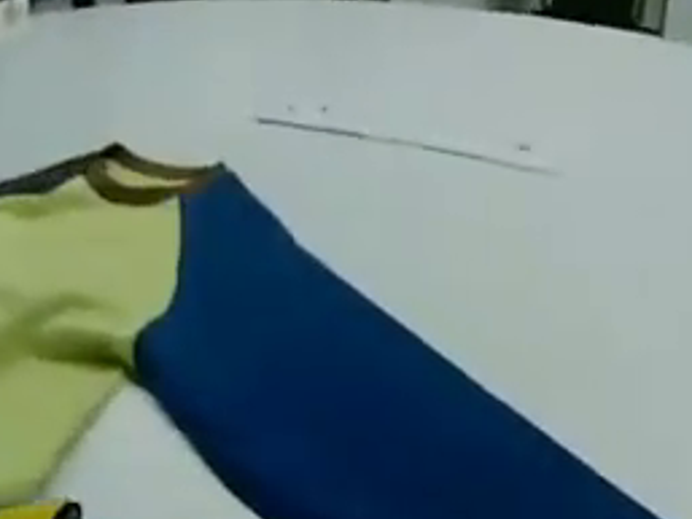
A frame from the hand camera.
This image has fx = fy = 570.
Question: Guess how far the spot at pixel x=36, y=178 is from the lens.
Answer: 47.2cm

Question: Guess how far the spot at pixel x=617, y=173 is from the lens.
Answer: 42.3cm

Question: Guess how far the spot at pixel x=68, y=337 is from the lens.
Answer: 28.5cm

